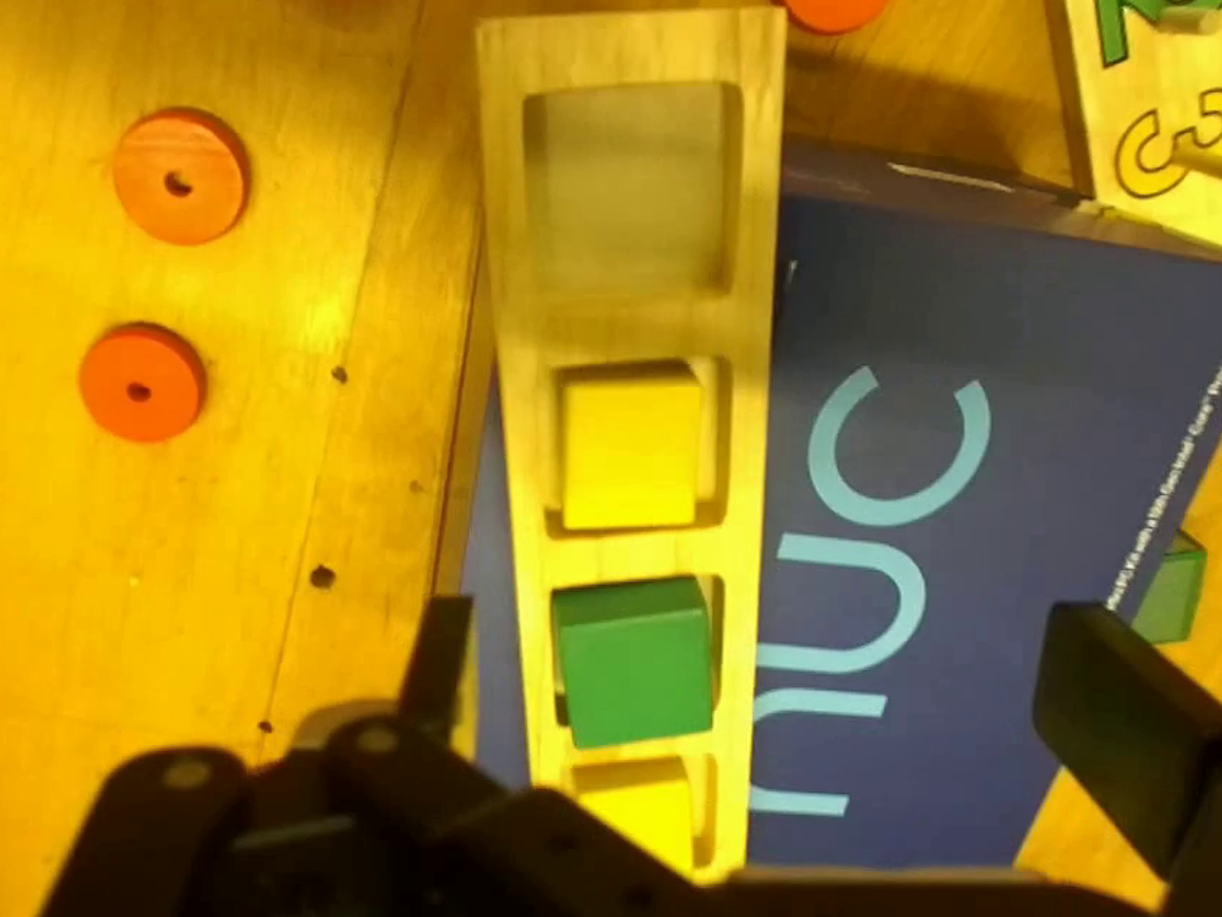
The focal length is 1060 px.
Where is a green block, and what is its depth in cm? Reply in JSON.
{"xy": [637, 672], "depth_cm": 23.1}
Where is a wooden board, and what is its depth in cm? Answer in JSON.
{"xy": [634, 550], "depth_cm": 23.0}
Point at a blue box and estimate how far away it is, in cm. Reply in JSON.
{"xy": [980, 605], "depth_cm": 26.4}
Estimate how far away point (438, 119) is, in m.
0.31
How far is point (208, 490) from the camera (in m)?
0.36
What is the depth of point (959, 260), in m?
0.22
